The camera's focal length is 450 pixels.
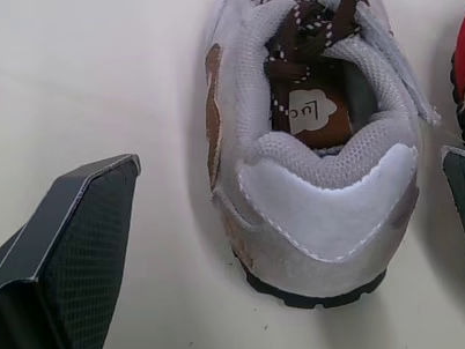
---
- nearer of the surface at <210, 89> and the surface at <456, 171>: surface at <456, 171>
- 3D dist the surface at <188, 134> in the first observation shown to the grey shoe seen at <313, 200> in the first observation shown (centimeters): 7.4
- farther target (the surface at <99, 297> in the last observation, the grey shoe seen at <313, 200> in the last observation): grey shoe seen at <313, 200> in the last observation
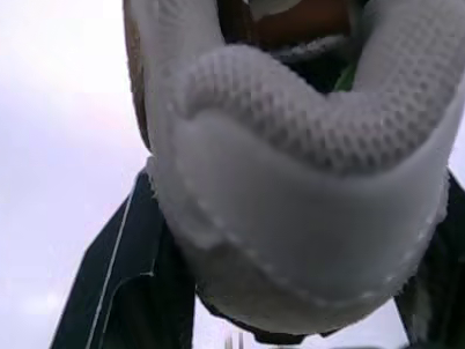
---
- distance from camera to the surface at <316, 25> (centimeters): 8.1
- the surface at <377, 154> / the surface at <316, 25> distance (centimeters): 3.5
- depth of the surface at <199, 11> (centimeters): 6.8
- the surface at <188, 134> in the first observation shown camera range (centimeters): 16.6
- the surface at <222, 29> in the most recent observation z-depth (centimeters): 7.7
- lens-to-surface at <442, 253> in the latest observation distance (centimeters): 6.9
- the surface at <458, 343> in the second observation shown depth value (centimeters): 7.0
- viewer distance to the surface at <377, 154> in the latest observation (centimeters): 5.6
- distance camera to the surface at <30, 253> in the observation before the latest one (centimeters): 6.5
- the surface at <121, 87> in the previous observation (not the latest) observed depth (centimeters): 18.1
